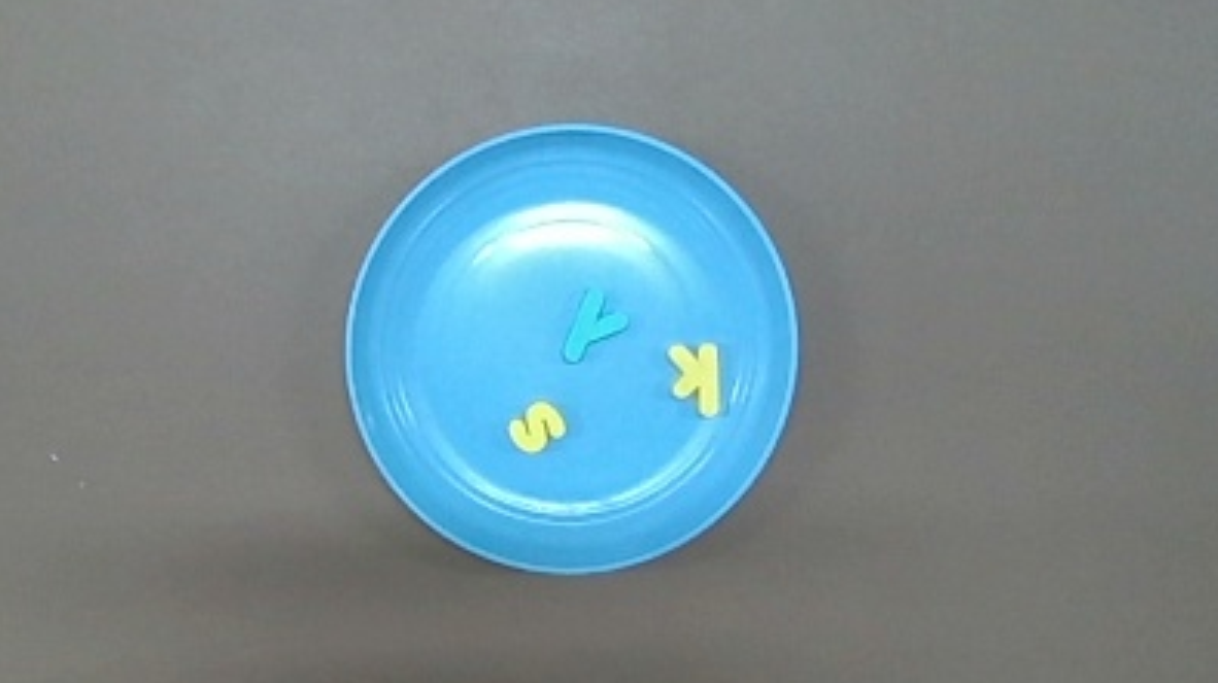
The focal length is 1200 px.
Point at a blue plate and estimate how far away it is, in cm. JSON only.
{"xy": [576, 322], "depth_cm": 53.9}
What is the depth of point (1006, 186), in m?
0.53
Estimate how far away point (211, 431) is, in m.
0.56
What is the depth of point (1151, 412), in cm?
54.5
